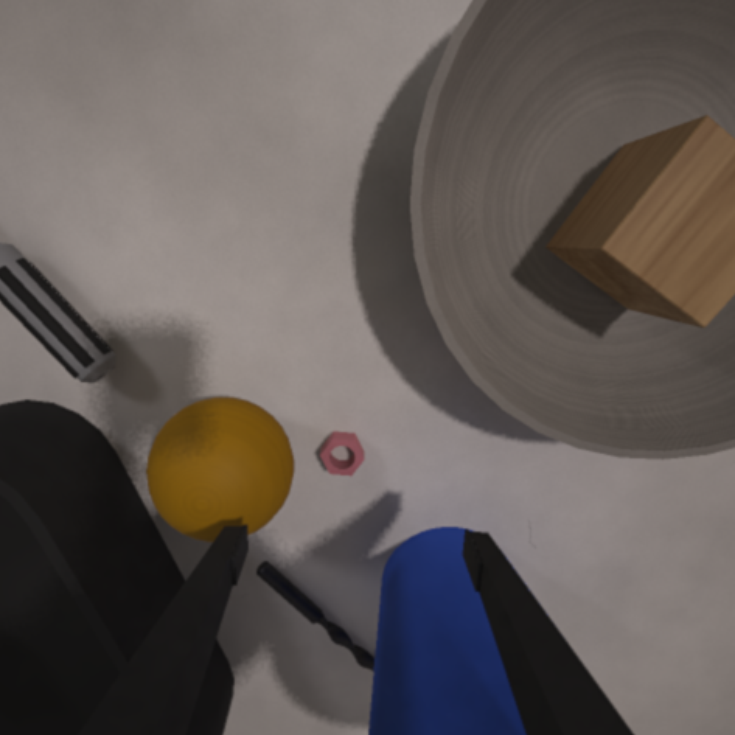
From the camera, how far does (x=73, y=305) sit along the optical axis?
0.184 m

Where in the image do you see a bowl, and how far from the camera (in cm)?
(538, 148), 17.2 cm

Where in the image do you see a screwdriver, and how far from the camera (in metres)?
[24, 291], 0.165 metres

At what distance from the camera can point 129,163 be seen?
0.172m

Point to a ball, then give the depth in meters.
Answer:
[219, 468], 0.149 meters

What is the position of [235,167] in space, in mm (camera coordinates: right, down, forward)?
(-49, -73, 174)

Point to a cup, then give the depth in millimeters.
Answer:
(443, 696), 127 millimeters

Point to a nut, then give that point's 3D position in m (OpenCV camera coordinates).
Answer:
[342, 465], at (-0.011, 0.042, 0.200)

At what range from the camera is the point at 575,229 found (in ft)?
0.541

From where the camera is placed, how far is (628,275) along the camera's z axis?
0.148 meters

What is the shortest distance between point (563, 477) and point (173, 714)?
17.4 cm

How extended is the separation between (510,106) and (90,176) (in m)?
0.150

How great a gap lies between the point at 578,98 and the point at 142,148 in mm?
154

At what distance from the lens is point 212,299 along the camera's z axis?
185 mm

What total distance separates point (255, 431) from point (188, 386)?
2.01 inches

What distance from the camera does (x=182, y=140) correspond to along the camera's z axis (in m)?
0.171

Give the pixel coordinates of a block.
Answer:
[675,222]

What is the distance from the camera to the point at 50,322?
0.168 meters

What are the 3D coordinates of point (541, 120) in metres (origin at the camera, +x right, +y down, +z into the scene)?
(0.059, -0.085, 0.169)

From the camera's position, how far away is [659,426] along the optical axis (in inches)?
6.56
